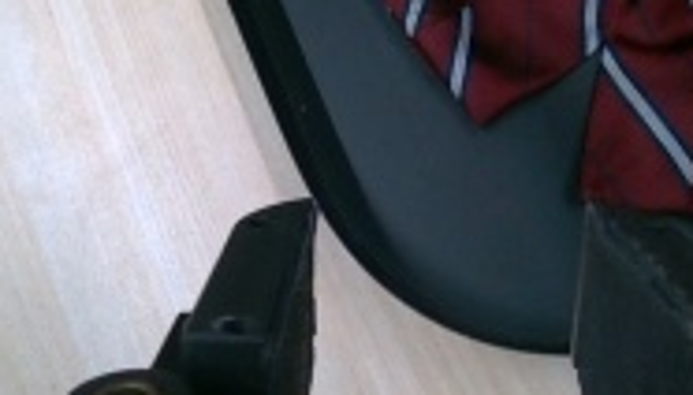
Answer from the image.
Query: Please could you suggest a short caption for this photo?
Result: Gripper reaching towards striped fabric
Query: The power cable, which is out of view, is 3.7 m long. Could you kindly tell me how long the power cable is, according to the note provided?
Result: The power cable is 3.7 m long.
Query: how far past the spot at column 292, row 225 is the spot at column 1, row 121, depth-wise
[mm] No need to be exact. Use a full sentence.
Result: Relative to the spot at column 292, row 225, the spot at column 1, row 121 is further back by 166 millimetres.
Query: For this image, determine the depth of the point seen at column 676, row 1. [mm] No need to be exact. Use a full sentence.
Result: The depth of the point seen at column 676, row 1 is 211 millimetres.
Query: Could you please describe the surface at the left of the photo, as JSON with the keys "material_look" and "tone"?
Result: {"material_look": "wood grain", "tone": "light"}
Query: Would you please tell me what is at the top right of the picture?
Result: It is a piece of dark red fabric with pale, dark-edged diagonal stripes.
